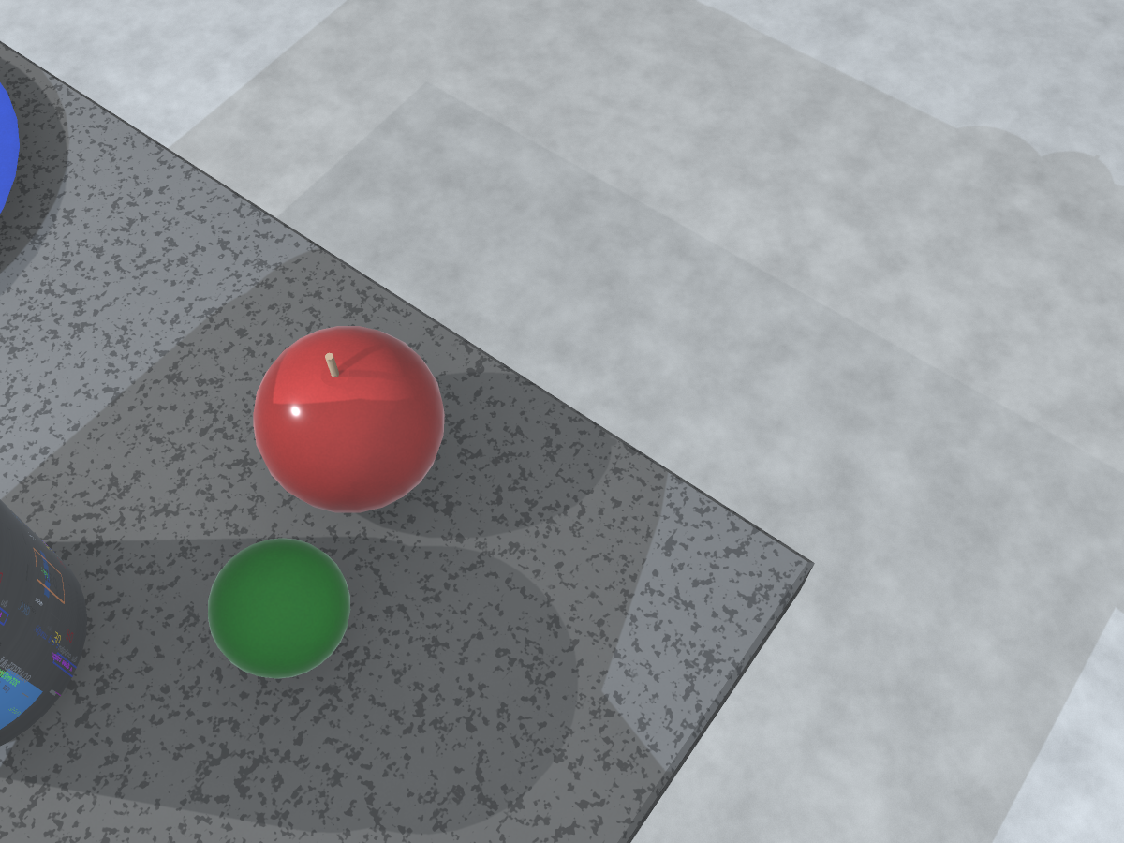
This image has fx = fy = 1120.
Prompt: How far is the surface at x=304, y=579 away from the ball seen at x=278, y=608?
(A) 2.2 centimetres (B) 1.1 centimetres
Response: B

Prompt: Compare the surface at x=1049, y=658 with the ball seen at x=278, y=608: which one is closer to the camera?
(A) the ball seen at x=278, y=608 (B) the surface at x=1049, y=658
Response: A

Prompt: Identify the one closer to the camera: the surface at x=642, y=381 or the surface at x=351, y=501.
(A) the surface at x=351, y=501 (B) the surface at x=642, y=381
Response: A

Prompt: Who's closer to the camera, the surface at x=419, y=458 or the surface at x=440, y=368?
(A) the surface at x=419, y=458 (B) the surface at x=440, y=368
Response: A

